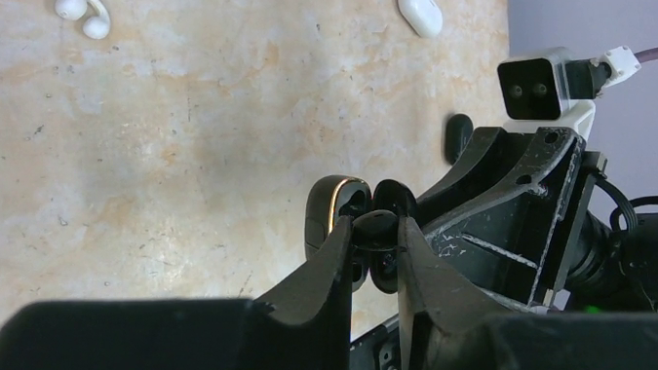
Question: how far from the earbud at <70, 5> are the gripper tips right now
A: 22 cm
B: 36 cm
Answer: A

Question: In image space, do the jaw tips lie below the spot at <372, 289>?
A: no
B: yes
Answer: A

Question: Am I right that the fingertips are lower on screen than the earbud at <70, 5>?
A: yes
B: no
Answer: A

